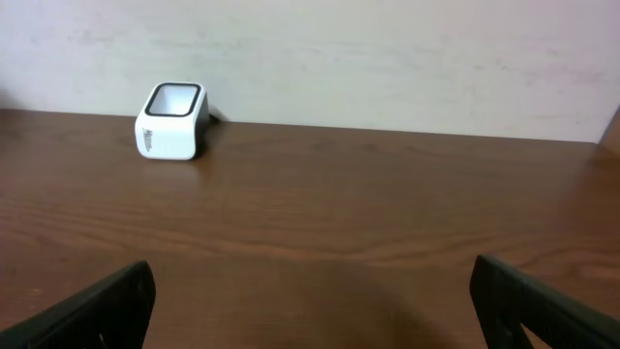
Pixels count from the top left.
Prompt: Quick check: how far is pixel (385, 133) from pixel (191, 155), in cm? Leave out the unit.
Response: 35

Prompt: So how far away from us is pixel (191, 155) in this picture, in cm? Leave out the unit.
Response: 47

Prompt: From the camera's point of view, which is nearer: pixel (550, 156) or pixel (502, 245)?
Response: pixel (502, 245)

